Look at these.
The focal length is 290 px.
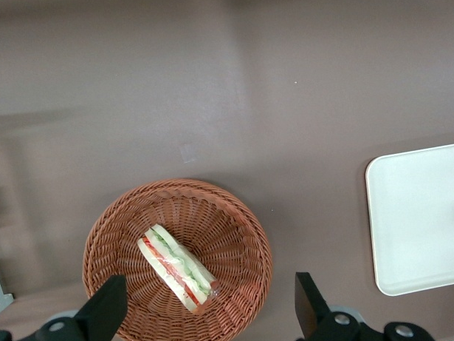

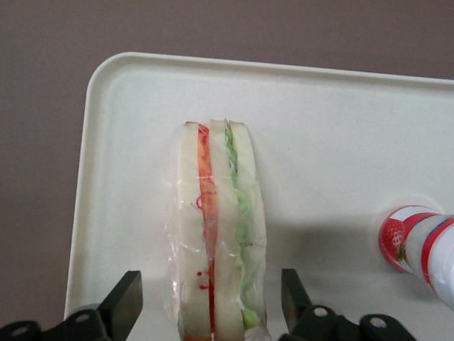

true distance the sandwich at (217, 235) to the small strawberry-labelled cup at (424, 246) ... 5 in.
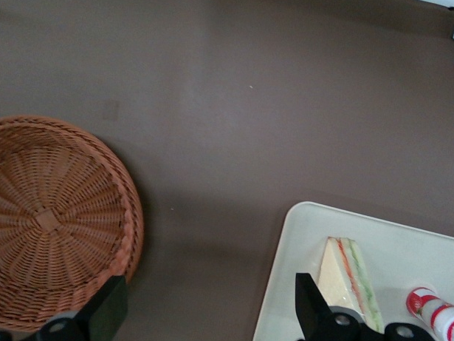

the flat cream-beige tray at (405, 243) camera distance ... 18 in.
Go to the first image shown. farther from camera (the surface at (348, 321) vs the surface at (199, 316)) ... The surface at (199, 316).
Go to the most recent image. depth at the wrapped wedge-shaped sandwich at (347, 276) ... 16 in.
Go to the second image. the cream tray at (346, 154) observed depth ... 8 in.
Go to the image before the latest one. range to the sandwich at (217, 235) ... 6 in.
